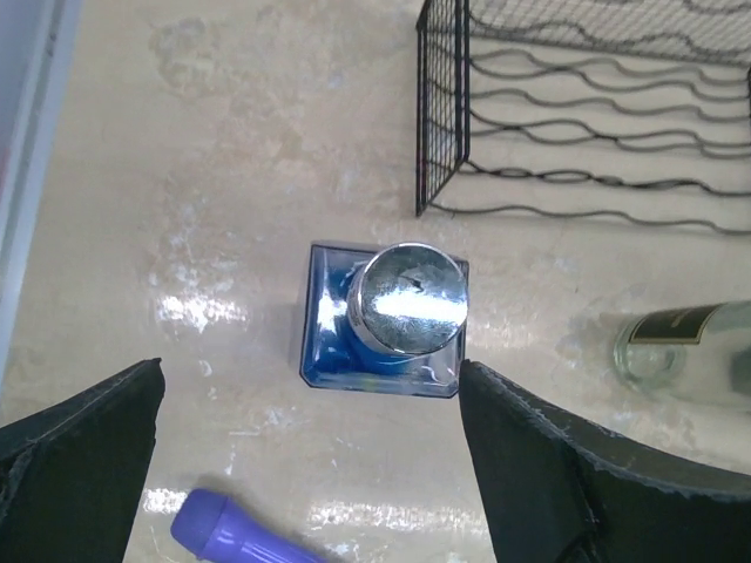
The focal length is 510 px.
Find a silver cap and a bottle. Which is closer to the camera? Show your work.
Silver cap: at (407, 299), depth ≈ 14.8 cm
Bottle: at (729, 354), depth ≈ 35.1 cm
Comparison: 14.8 < 35.1
Closer to the camera: silver cap
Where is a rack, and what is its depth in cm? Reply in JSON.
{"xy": [667, 90], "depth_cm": 52.3}
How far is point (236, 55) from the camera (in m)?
0.48
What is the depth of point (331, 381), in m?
0.18
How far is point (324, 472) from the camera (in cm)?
43.6
